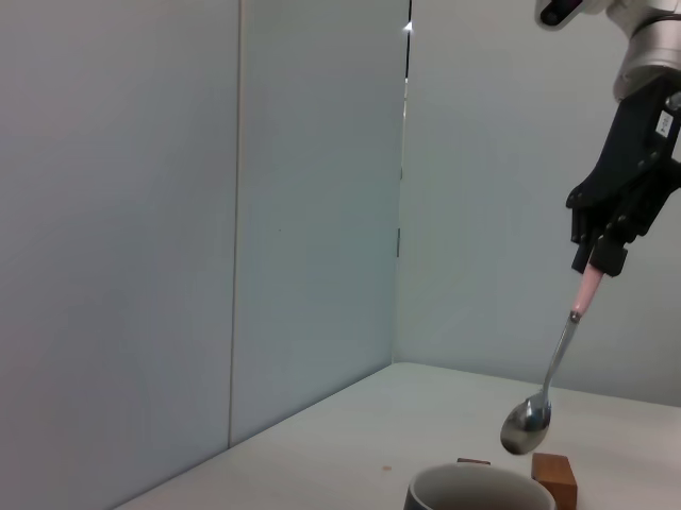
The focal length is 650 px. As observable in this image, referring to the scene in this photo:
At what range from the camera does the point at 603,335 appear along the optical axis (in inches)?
34.98

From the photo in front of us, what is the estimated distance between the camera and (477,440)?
0.690m

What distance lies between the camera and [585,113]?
876 millimetres

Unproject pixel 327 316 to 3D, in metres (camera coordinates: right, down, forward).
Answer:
(-0.008, 0.073, 0.808)

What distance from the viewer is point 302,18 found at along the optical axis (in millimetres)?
703

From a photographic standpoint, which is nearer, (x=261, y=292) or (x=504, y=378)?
(x=261, y=292)

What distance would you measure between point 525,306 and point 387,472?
41.7 cm

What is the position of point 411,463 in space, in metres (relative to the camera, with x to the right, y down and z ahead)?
(0.075, 0.198, 0.624)

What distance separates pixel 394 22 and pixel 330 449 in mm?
597

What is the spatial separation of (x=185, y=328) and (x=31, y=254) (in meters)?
0.169

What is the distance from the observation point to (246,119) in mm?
624

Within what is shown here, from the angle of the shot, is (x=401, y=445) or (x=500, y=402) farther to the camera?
(x=500, y=402)

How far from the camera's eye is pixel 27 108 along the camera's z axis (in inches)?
16.38

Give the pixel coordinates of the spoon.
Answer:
[548, 384]

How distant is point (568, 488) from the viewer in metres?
0.512

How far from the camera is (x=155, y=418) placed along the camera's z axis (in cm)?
54.5

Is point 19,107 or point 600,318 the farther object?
point 600,318

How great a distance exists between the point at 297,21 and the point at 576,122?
0.418 meters
